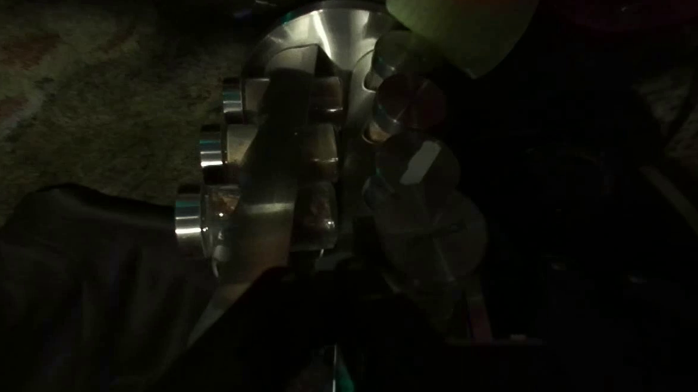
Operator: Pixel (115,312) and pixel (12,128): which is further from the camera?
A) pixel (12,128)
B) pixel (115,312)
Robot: B)
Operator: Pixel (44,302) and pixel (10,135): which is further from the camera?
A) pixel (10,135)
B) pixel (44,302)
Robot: B)
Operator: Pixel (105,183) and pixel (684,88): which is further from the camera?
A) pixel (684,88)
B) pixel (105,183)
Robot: B)
